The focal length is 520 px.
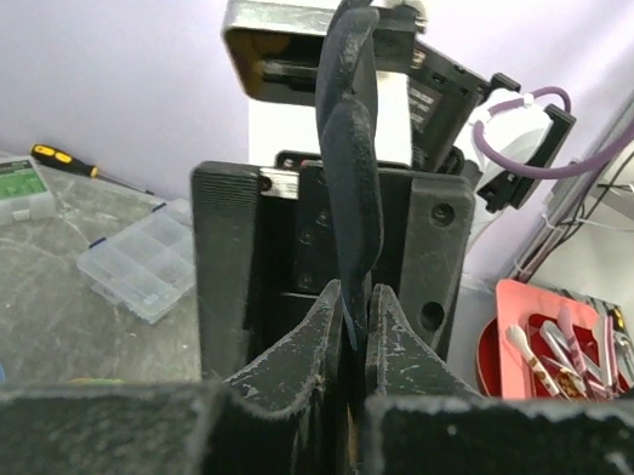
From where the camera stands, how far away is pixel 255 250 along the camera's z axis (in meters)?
0.179

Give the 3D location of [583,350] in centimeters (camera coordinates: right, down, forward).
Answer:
(44.7, 19.1, 82.8)

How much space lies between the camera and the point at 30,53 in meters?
0.847

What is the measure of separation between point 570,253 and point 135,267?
0.893 m

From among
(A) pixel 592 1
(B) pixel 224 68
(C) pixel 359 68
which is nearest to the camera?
(C) pixel 359 68

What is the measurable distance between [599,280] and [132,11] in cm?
107.5

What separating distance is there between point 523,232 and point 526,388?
0.918 feet

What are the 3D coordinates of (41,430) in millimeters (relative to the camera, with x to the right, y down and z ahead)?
(-17, 12, 35)

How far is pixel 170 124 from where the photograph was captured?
34.90 inches

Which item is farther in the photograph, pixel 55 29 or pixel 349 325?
pixel 55 29

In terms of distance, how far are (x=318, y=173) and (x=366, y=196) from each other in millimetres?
88

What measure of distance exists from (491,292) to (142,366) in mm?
620

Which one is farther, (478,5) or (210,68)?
(210,68)

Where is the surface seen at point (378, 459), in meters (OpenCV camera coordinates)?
(0.004, 0.013, 0.032)

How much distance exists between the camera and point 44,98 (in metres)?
0.895

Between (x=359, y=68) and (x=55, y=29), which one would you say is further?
(x=55, y=29)

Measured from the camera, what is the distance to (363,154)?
94 mm

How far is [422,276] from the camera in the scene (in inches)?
6.99

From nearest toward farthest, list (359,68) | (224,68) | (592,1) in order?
(359,68) < (592,1) < (224,68)

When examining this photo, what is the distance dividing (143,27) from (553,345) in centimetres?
80.4

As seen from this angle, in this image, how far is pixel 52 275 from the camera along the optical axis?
2.501 ft

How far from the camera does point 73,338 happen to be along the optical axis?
69.9cm

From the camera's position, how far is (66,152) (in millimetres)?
947
